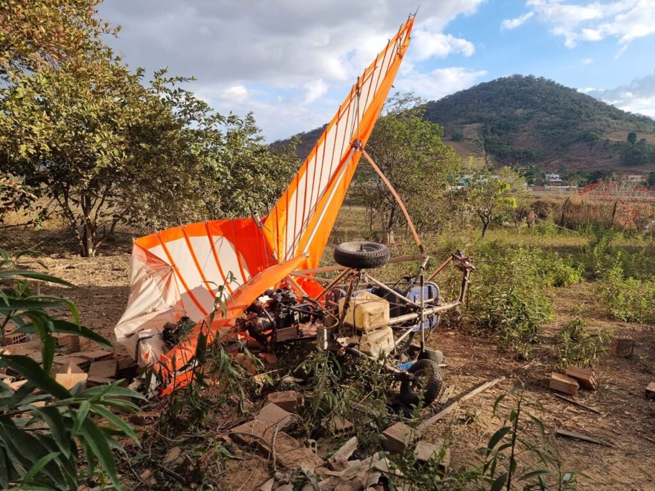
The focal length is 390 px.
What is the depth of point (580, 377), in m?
3.902
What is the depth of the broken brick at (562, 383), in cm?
379.3
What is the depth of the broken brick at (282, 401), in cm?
296.1
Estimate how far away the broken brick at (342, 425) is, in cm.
281.1
